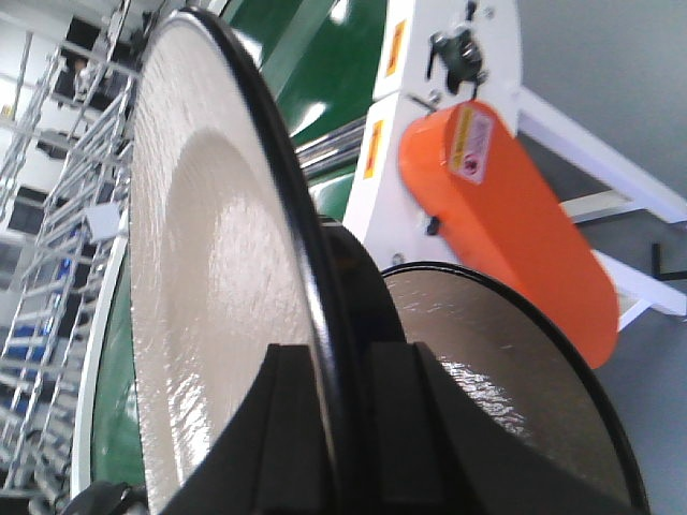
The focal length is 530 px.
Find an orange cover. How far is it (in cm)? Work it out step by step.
Position in the image: (505, 215)
Edge pixels: (427, 115), (603, 363)
Span in the image = sqrt((603 - 427)^2 + (363 - 115)^2) = 304 px
Real span ≈ 35.3 cm
Distance = focal length * real span / span in the image = 530 * 35.3 / 304 = 61.5 cm
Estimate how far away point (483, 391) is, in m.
0.281
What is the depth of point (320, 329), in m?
0.101
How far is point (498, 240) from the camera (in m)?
0.581
